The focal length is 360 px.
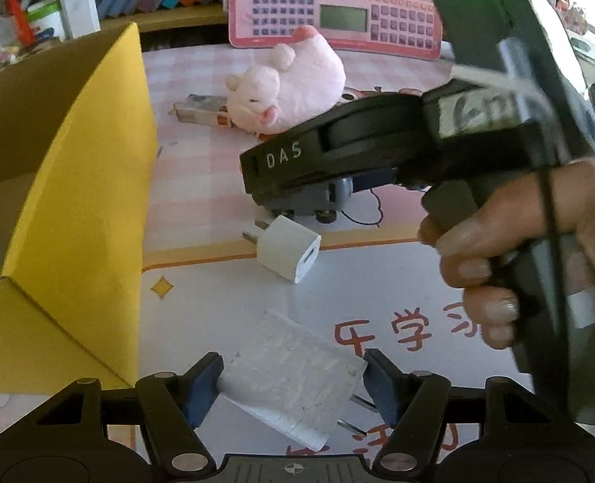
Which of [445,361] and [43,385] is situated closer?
[43,385]

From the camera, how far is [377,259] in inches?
9.24

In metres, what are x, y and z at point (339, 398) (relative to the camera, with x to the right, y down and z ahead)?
(0.015, 0.056, 0.117)

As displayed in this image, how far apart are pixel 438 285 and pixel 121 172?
0.212 metres

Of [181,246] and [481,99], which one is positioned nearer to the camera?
[481,99]

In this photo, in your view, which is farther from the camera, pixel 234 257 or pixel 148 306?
pixel 234 257

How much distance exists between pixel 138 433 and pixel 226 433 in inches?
1.90

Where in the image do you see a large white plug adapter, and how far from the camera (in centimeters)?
(290, 389), 12.0 centimeters

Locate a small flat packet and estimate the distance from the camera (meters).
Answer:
[199,110], 0.309 meters

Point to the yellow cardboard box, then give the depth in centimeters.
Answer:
(70,210), 11.8 centimeters

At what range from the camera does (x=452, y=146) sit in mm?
105

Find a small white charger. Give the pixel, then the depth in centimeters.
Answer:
(290, 255), 20.1 centimeters

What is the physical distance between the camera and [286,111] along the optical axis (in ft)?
0.909

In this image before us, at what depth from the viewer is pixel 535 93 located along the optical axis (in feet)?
0.264

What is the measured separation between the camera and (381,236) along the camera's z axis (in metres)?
0.247

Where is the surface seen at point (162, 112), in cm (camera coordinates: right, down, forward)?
(-13.7, -13.4, 33.0)

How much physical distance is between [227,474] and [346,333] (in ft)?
0.502

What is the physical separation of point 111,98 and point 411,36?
460 millimetres

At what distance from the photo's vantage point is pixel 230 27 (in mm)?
422

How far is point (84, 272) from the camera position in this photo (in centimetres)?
12.6

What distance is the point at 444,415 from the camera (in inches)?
2.88
